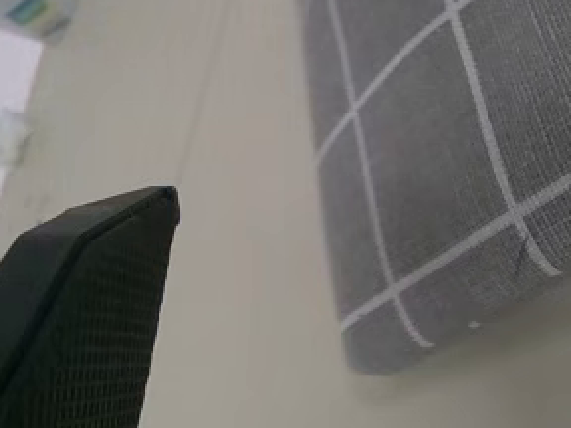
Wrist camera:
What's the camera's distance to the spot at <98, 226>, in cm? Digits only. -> 8.2
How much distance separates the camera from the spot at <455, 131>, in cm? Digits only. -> 13.0
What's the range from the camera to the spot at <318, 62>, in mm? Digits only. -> 177
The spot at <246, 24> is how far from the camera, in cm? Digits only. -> 26.6
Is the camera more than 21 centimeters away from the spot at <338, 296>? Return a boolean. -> False
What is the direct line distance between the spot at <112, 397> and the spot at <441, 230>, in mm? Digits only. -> 68
